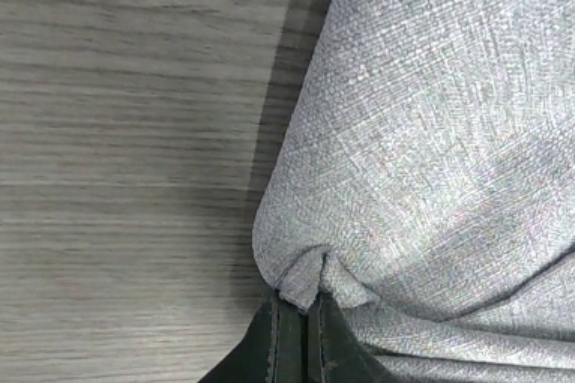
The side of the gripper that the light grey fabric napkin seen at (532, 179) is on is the right.
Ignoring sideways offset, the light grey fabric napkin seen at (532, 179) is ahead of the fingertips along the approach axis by 2cm.
